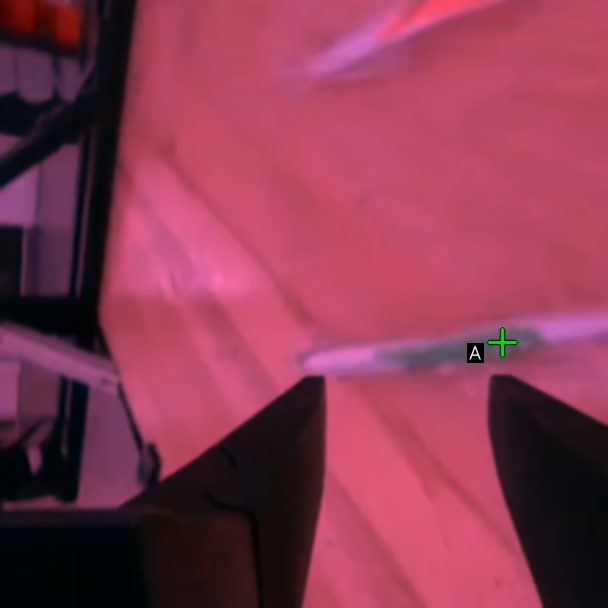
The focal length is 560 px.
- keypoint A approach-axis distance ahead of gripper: 4.7 cm.
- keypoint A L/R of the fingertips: Right.
